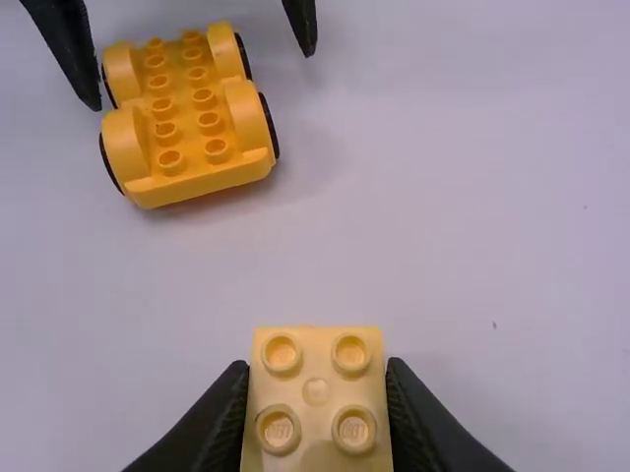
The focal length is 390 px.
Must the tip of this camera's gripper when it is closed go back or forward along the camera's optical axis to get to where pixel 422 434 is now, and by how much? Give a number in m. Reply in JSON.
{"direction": "back", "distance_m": 0.034}

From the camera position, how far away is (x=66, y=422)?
10.9 centimetres

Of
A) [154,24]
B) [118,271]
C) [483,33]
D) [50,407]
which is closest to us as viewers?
[50,407]

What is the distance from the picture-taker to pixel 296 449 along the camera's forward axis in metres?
0.082

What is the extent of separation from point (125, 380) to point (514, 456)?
0.363 feet

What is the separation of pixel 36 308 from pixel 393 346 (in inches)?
4.68

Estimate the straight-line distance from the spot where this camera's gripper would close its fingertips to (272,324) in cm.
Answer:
3.2

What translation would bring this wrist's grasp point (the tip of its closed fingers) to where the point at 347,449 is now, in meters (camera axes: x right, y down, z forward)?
(0.006, 0.009, -0.015)

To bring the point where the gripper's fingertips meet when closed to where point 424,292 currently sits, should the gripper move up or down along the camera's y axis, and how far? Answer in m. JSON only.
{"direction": "up", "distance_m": 0.018}

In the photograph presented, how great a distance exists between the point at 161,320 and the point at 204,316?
1.4cm

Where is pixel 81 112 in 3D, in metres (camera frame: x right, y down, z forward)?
(-0.116, -0.063, 0.189)

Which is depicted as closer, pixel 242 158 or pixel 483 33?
pixel 242 158

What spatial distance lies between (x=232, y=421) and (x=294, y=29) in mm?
159

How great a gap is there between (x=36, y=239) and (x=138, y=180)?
0.052 m

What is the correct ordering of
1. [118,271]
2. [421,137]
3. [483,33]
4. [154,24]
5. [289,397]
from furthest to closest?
1. [154,24]
2. [483,33]
3. [421,137]
4. [118,271]
5. [289,397]

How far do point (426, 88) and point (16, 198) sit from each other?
189 mm

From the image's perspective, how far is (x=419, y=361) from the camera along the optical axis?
11.4 centimetres

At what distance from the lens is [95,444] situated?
105 mm

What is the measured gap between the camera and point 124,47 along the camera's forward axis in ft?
0.530

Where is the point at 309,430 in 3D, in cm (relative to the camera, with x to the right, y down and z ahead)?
(-0.1, 4.1, 8.4)

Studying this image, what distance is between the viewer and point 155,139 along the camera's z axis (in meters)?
0.142

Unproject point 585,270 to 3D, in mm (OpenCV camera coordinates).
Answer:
(90, 10, 128)

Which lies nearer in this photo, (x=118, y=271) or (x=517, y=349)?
(x=517, y=349)

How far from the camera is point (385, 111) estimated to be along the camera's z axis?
17.9 centimetres

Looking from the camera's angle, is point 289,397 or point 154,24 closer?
point 289,397

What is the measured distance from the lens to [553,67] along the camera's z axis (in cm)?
19.3

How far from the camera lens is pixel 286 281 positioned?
0.131 metres
